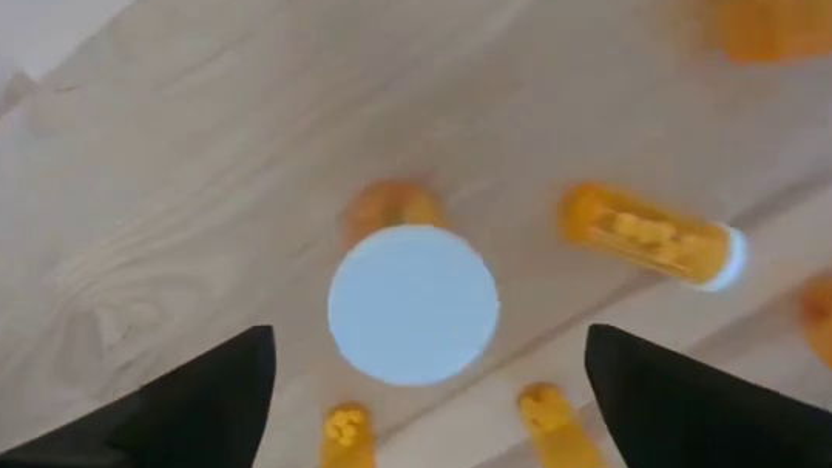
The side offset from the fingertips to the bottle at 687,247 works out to 9.9cm to the right.
